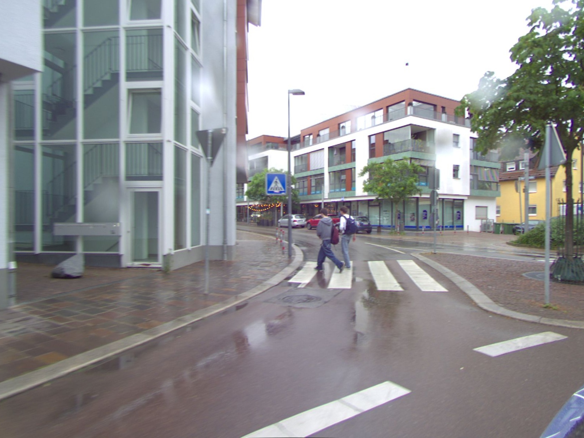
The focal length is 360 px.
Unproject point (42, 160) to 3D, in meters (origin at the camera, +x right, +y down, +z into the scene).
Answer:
(-8.52, -1.92, 12.43)

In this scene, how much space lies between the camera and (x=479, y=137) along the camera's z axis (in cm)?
898

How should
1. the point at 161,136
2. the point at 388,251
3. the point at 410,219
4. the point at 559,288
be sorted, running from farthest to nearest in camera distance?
the point at 410,219, the point at 388,251, the point at 161,136, the point at 559,288

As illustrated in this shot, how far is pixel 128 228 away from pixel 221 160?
3803 mm

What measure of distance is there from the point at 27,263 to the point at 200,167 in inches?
215

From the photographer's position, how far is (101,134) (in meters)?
11.2

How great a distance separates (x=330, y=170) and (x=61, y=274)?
117 feet

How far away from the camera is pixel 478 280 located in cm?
791

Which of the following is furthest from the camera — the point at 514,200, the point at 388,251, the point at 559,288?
the point at 514,200

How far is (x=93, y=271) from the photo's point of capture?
9027mm

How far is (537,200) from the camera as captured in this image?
43226 mm

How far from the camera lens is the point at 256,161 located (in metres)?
54.0

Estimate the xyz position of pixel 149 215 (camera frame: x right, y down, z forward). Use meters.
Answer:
(-5.04, -0.12, 12.80)

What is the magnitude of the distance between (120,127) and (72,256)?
349 centimetres

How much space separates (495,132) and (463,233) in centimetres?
2392

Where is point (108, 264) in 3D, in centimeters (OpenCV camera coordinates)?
(-494, 118, 981)

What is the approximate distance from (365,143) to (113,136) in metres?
28.9

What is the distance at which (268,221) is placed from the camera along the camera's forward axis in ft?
145

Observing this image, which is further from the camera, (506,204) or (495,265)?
(506,204)

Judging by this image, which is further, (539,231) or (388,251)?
(539,231)

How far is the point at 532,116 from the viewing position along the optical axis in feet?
27.1

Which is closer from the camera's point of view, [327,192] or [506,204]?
[327,192]

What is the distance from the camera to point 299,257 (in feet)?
43.1
